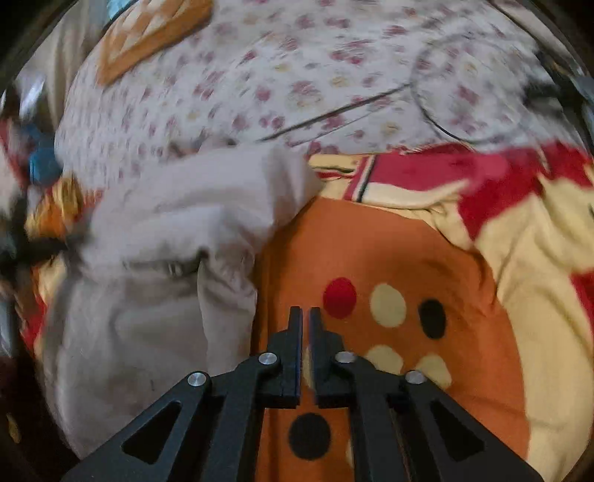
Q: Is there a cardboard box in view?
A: no
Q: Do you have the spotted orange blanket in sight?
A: yes
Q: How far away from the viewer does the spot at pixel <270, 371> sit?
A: around 73 millimetres
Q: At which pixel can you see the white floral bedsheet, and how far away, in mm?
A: <297, 74>, 274 millimetres
